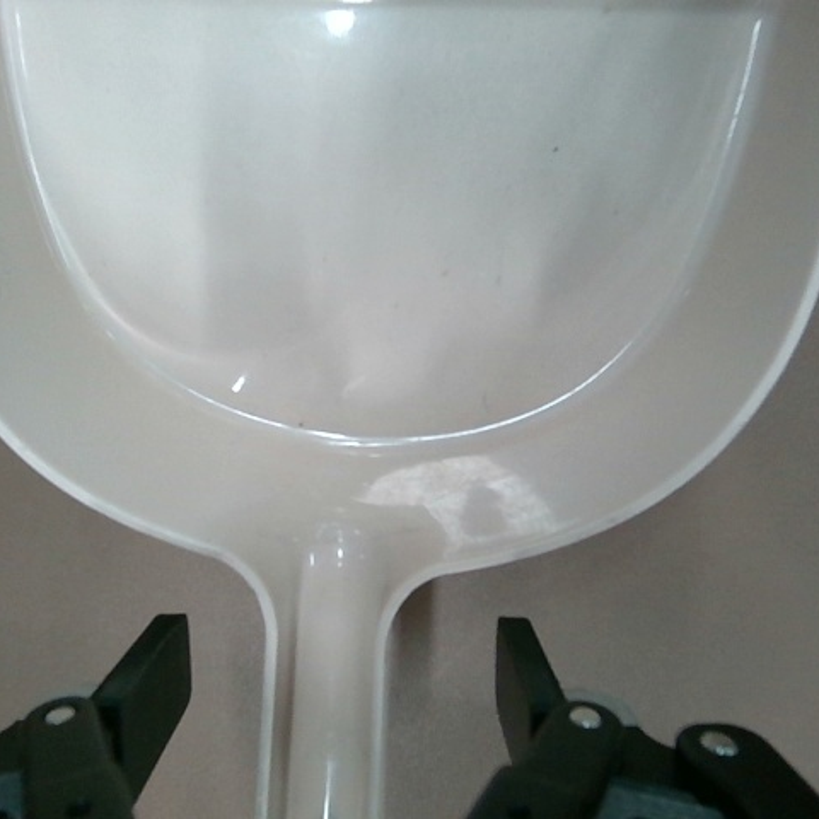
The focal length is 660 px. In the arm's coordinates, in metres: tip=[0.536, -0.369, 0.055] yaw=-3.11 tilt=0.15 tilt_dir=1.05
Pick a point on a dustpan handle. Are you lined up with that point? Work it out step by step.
Dustpan handle: at (336, 685)
Spot straight below the gripper: (351, 624)
Offset right in the picture ≈ -0.003 m
Offset up in the picture ≈ -0.015 m
Picture right, in the arm's axes = (cos(yaw), sin(yaw)) = (cos(-3.11), sin(-3.11)) = (-1.000, -0.032)
Picture up, in the arm's axes = (-sin(yaw), cos(yaw)) = (0.032, -1.000)
Move = offset right × picture right + offset up × picture up = -0.003 × (-1.000, -0.032) + (-0.015) × (0.032, -1.000) = (0.003, 0.015) m
Target = tip + move = (0.536, -0.369) + (0.003, 0.015) = (0.539, -0.354) m
Length of the move = √(0.003² + 0.015²) = 0.015 m
Lined up (within 0.02 m)? 0.015 < 0.02, so yes
